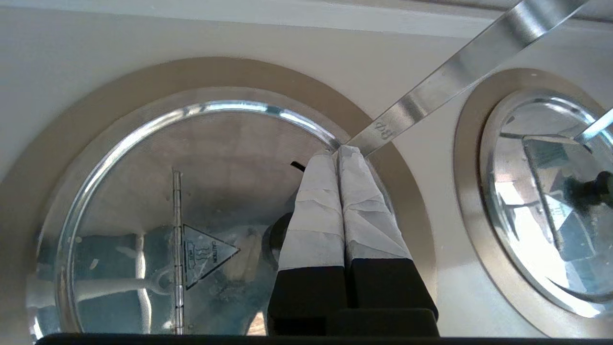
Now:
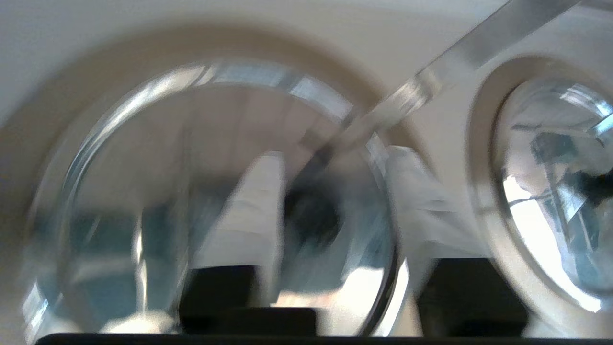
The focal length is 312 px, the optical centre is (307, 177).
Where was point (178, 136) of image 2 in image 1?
[175, 165]
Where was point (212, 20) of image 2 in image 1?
[205, 52]
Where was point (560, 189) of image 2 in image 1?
[549, 195]
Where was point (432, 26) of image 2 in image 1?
[416, 44]
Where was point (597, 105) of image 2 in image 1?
[583, 112]
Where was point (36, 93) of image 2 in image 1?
[42, 131]
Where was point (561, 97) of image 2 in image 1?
[547, 106]
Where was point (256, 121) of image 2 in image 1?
[249, 146]
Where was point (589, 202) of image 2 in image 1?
[578, 208]
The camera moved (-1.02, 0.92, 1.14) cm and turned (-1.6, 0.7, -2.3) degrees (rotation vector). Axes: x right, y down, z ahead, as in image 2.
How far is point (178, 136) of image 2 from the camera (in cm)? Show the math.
In image 1: (175, 165)
Lens distortion: small
Corrected for the turn = (175, 165) rotated by (1.6, -0.7, 2.3) degrees = (171, 151)
Disparity in y = 151 - 136 = 15 px
Pixels from centre = 151 - 177 = -26 px
Depth = (focal length * move down - pixels from centre * move ahead) / disparity = (312 * 0.92 - (-26) * 1.14) / 15 = (287.04 - (-29.64)) / 15 = 316.68 / 15 = 21.1 cm
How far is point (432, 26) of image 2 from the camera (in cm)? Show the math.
In image 1: (416, 44)
Lens distortion: small
Corrected for the turn = (416, 44) rotated by (1.6, -0.7, 2.3) degrees = (418, 39)
Disparity in x = 418 - 432 = -14 px
Pixels from centre = 418 - 307 = 111 px
Depth = (focal length * move right - pixels from centre * move ahead) / disparity = (312 * (-1.02) - 111 * 1.14) / (-14) = (-318.24 - 126.54) / (-14) = -444.78 / (-14) = 31.8 cm
